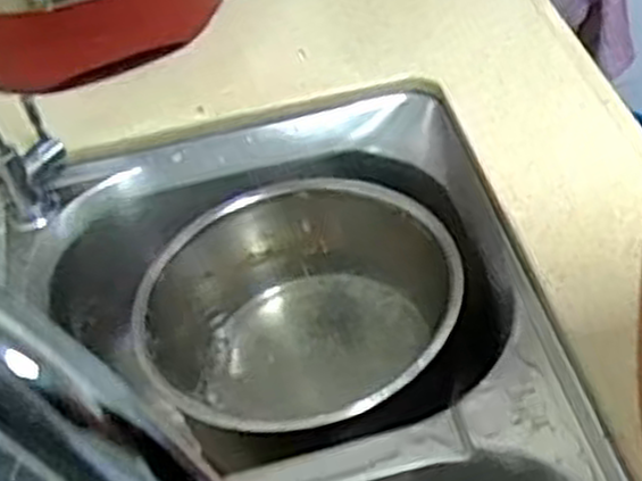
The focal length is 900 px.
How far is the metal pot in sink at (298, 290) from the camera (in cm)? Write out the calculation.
Edges: (133, 300), (463, 300)
True size ≈ 25.1 cm
Size in pixels = 463 − 133 = 330 px
Distance from the camera = focal length × true size ÷ size in pixels = 900 × 25.1 ÷ 330 = 68.5 cm
